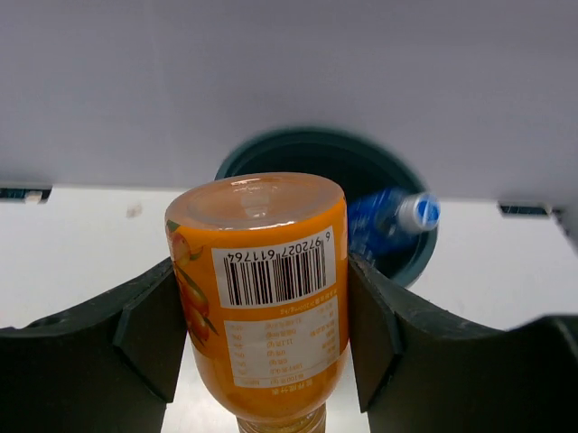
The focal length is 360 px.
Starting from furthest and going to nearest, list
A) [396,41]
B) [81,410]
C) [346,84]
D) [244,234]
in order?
[346,84] > [396,41] > [244,234] > [81,410]

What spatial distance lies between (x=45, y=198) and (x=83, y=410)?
2.210 feet

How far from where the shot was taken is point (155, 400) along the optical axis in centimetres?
10.2

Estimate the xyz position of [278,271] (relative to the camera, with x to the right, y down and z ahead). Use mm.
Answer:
(-1, 14, 97)

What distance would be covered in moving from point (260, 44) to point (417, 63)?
0.719 ft

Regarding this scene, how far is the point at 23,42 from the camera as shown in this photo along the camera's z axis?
0.441m

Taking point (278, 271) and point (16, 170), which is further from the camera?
point (16, 170)

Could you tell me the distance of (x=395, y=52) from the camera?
1.558 feet

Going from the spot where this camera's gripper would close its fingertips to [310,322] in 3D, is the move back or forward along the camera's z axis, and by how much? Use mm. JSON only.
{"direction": "back", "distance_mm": 43}

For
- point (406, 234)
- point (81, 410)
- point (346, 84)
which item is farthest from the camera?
point (346, 84)

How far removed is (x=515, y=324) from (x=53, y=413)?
0.668m

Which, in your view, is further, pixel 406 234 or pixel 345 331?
pixel 406 234

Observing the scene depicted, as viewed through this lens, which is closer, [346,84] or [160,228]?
[346,84]

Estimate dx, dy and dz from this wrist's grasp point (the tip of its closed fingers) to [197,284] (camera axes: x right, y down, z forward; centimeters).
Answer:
(-1.9, 0.2, -4.6)

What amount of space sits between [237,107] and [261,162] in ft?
0.519

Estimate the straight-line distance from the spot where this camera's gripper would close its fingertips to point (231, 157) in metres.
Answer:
0.253

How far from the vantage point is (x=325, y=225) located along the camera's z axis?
10.1 cm

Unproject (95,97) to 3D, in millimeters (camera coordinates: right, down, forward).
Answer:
(-269, -176, 505)

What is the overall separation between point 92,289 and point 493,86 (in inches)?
26.54

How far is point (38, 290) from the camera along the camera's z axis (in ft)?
1.710

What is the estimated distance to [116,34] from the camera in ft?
1.441

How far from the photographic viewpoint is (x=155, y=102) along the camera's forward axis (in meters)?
0.516

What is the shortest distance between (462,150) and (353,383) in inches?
17.10

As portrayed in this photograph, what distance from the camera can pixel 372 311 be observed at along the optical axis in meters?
0.099

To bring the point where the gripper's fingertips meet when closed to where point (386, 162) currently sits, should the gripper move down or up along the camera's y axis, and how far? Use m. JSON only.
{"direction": "up", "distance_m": 0.082}

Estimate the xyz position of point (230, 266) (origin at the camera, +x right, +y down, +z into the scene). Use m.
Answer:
(-0.014, 0.013, 0.096)

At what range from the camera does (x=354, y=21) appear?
1.446 feet
